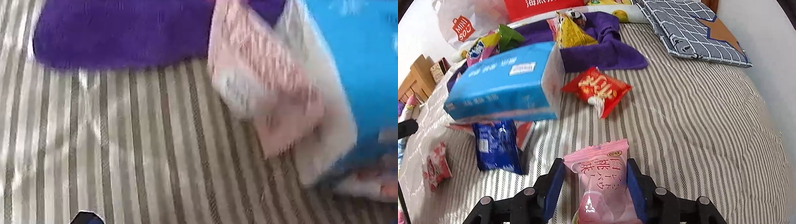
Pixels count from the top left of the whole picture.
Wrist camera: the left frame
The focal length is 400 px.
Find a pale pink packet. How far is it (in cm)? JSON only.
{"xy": [258, 72], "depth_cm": 17.7}
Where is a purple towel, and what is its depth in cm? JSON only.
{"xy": [123, 12], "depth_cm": 18.2}
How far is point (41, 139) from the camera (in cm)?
17.3
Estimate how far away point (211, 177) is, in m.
0.188
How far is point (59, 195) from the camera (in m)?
0.162
